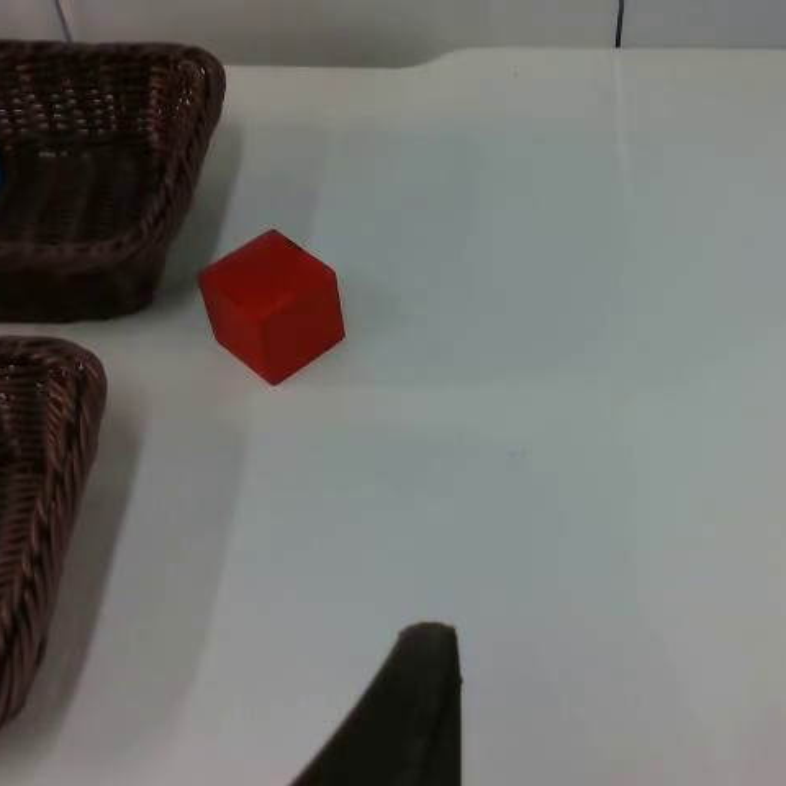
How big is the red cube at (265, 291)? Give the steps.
Actual size ≈ 6.5 cm
Endpoints: (237, 250), (311, 358)
Size in the image = √((311 − 237)² + (358 − 250)²) = 131 px
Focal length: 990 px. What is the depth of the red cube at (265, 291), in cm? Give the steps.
Distance from the camera = focal length × actual size ÷ size in the image = 990 × 6.5 ÷ 131 = 49.1 cm
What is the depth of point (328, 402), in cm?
50.9
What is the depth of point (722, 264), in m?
0.577
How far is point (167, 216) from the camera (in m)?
0.504
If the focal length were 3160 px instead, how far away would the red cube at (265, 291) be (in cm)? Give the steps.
Distance from the camera = focal length × actual size ÷ size in the image = 3160 × 6.5 ÷ 131 = 156.8 cm
